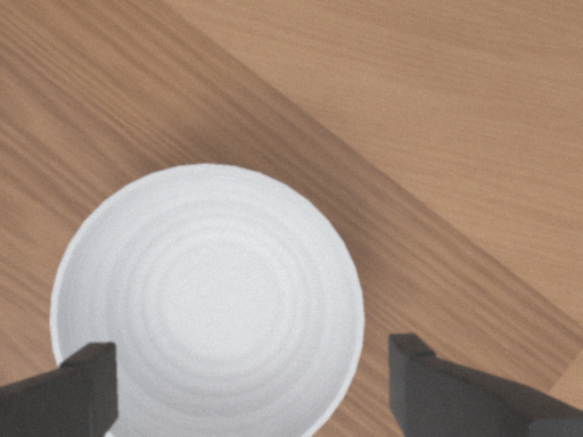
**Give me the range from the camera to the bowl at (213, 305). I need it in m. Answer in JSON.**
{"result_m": 0.255}

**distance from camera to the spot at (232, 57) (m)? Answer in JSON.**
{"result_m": 0.254}

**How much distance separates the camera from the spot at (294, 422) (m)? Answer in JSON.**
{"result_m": 0.229}

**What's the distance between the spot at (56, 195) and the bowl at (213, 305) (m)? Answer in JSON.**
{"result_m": 0.112}

